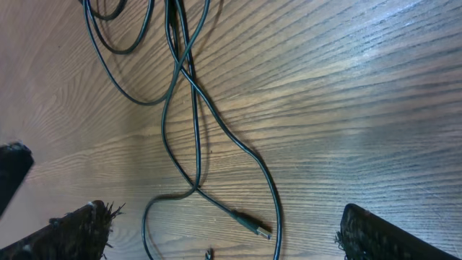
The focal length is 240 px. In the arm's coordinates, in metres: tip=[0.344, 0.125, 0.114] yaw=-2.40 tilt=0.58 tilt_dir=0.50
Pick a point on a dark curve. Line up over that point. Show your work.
Dark curve: pixel (170, 14)
Going straight down, the gripper lands at: (309, 134)
Offset right in the picture ≈ -0.152 m
Offset up in the picture ≈ 0.104 m
Picture right, in the arm's axes = (cos(yaw), sin(yaw)) = (cos(-2.40), sin(-2.40)) = (-0.737, -0.675)
Picture up, in the arm's axes = (-sin(yaw), cos(yaw)) = (0.675, -0.737)
Move = offset right × picture right + offset up × picture up = -0.152 × (-0.737, -0.675) + 0.104 × (0.675, -0.737) = (0.182, 0.026) m
Goal = tip + move = (0.344, 0.125) + (0.182, 0.026) = (0.526, 0.151) m
Distance to move = √(0.182² + 0.026²) = 0.184 m
Lined up before the move (within 0.02 m)? 0.184 ≥ 0.02, so no
